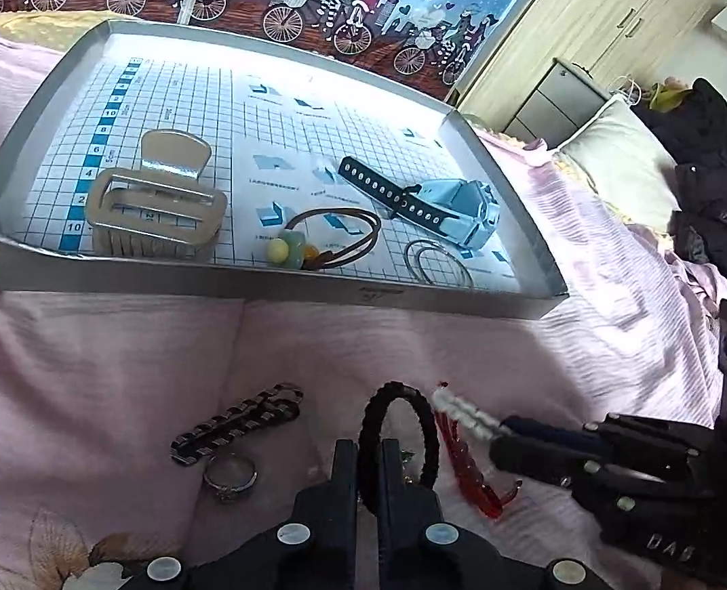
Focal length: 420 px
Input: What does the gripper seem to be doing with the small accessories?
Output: Sorting accessories into a box
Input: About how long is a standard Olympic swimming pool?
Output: An Olympic swimming pool is 50 meters long.
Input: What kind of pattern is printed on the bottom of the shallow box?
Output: It has a grid of thin lines with a blue and white numbered scale along one side.
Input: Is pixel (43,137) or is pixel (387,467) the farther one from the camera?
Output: Pixel (43,137) is farther.
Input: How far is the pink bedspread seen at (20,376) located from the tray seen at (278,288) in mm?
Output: Around 116 mm, point to point.
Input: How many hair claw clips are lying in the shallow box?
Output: There is one hair claw clip in the box.
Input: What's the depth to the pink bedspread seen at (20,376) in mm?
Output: It's roughly 110 mm from the lens.
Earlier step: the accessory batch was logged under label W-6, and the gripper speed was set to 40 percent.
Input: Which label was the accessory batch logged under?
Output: Label W-6
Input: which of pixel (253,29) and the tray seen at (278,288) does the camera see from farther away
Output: Pixel (253,29) lies farther out.
